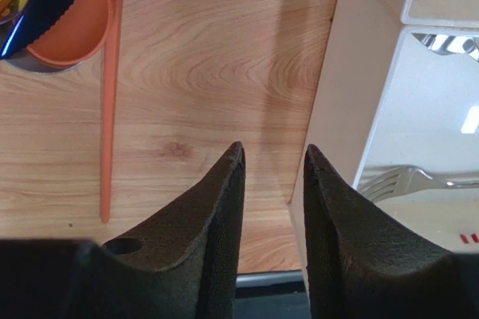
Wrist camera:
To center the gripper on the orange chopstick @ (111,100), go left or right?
Left, as far as I can tell.

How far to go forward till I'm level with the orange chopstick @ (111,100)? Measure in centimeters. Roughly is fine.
Approx. 7 centimeters.

